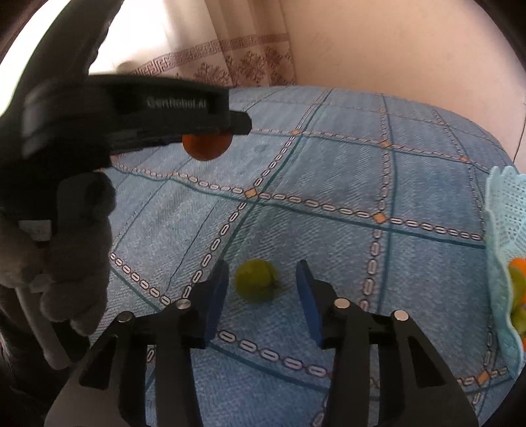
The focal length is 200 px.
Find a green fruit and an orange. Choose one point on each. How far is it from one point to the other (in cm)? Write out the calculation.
Green fruit: at (256, 280), depth ≈ 12.1 cm
Orange: at (206, 147), depth ≈ 13.4 cm
Difference in the image plane ≈ 9.5 cm
Depth difference = 13.4 − 12.1 = 1.3 cm
Total distance = √(difference in the image plane² + depth difference²) = √(9.5² + 1.3²) = 9.6 cm
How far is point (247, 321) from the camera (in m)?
0.125
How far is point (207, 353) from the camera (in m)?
0.113
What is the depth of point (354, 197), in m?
0.174
